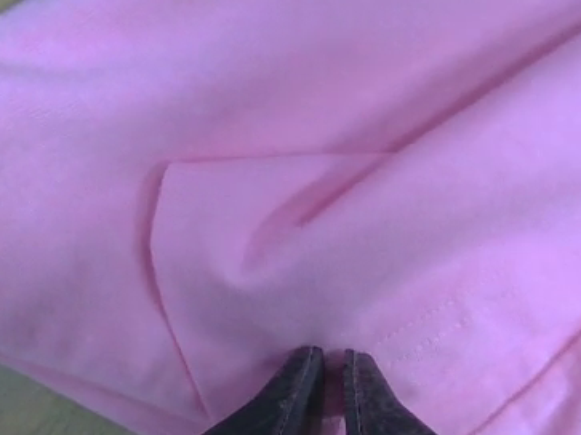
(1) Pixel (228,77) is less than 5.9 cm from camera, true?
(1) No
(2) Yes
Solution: (1) No
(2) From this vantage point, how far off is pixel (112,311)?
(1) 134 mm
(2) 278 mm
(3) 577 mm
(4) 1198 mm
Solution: (1) 134 mm
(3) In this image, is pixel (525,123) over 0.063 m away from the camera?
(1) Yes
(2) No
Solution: (1) Yes
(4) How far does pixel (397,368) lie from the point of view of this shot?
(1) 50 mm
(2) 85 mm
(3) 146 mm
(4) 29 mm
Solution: (3) 146 mm
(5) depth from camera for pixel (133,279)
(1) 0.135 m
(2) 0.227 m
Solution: (1) 0.135 m
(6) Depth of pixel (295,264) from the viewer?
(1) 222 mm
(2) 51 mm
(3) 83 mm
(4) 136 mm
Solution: (4) 136 mm
